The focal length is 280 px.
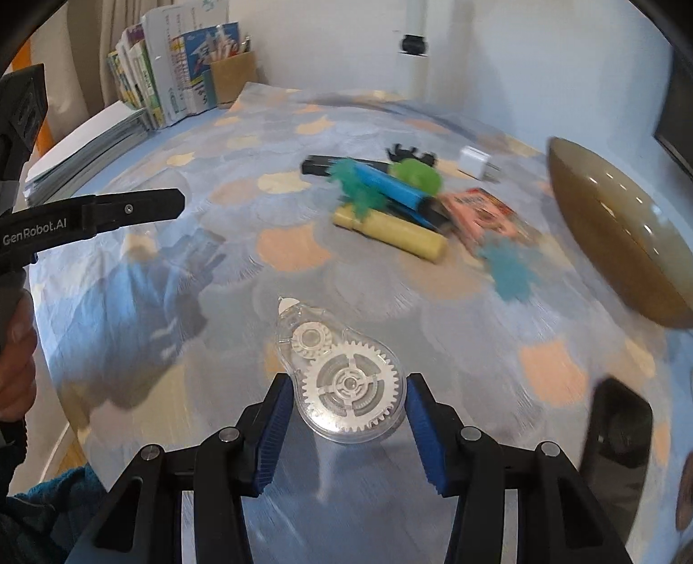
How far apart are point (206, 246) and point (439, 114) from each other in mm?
323

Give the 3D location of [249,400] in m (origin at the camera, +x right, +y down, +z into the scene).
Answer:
(-0.048, 0.057, 0.121)

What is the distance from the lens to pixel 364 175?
0.657 ft

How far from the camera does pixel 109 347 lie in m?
0.133

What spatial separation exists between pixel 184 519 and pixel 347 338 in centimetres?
12.2

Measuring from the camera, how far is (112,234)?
0.205m

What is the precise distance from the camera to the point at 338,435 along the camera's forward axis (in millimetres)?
93

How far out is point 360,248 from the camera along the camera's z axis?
186 mm

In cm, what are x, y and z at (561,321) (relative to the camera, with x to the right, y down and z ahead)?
(14.7, 2.3, 14.8)

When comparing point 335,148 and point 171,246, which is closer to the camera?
point 171,246

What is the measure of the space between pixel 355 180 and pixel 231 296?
0.115 metres

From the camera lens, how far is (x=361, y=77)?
0.399 meters

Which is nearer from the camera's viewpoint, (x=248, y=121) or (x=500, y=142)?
(x=500, y=142)

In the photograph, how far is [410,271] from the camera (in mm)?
174

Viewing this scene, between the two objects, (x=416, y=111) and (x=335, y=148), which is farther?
(x=416, y=111)

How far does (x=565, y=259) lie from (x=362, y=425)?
0.223 metres

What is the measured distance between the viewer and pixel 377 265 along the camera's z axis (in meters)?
0.177
